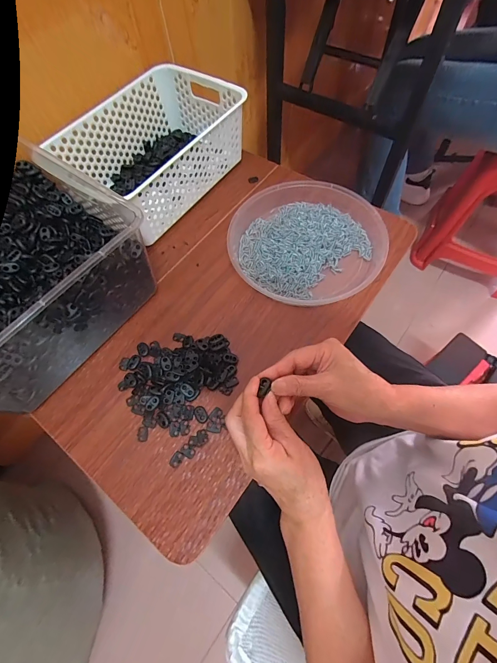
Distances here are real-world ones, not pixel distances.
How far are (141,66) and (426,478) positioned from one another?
0.789 m

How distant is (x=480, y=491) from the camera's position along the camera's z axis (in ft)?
0.750

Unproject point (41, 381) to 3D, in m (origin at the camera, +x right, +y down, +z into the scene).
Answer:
(-0.263, 0.063, 0.396)

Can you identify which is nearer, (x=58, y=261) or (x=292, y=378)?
(x=292, y=378)

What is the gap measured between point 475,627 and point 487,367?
72.6 centimetres

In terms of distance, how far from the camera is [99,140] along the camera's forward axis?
1.783ft

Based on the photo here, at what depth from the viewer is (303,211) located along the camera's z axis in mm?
524

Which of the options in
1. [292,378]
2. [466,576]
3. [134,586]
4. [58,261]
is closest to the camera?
[466,576]

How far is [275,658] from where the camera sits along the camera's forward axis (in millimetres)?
440

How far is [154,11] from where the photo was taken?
55.4cm

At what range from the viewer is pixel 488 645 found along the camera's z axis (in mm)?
162

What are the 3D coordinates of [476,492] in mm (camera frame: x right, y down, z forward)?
(168, 119, 231)

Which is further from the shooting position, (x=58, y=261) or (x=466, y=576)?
(x=58, y=261)

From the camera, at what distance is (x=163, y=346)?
1.457ft

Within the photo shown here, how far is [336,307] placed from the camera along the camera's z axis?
45.2 cm

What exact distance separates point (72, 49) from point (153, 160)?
0.192 meters

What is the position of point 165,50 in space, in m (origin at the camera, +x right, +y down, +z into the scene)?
(-0.160, -0.542, 0.594)

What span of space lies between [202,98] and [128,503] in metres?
0.665

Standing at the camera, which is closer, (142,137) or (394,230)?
(394,230)

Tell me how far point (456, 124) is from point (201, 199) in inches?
25.18

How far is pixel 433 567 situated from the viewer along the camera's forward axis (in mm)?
213

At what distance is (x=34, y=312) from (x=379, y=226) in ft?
1.537

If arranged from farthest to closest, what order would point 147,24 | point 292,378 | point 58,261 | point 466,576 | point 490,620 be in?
point 147,24 → point 58,261 → point 292,378 → point 466,576 → point 490,620
